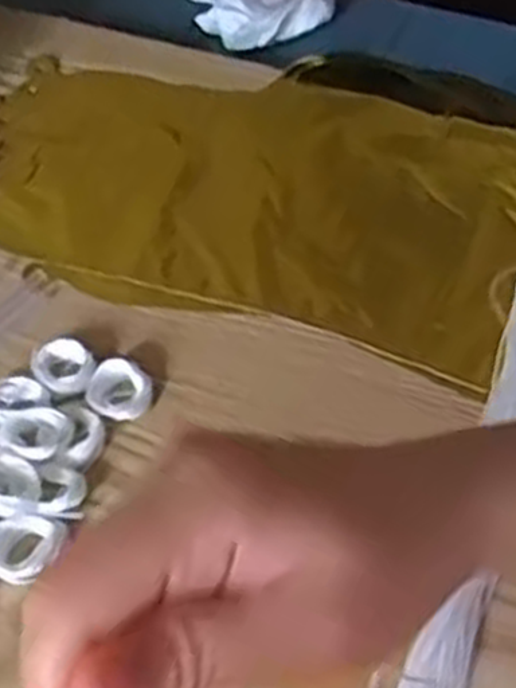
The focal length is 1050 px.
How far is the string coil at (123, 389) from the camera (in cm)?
45.0
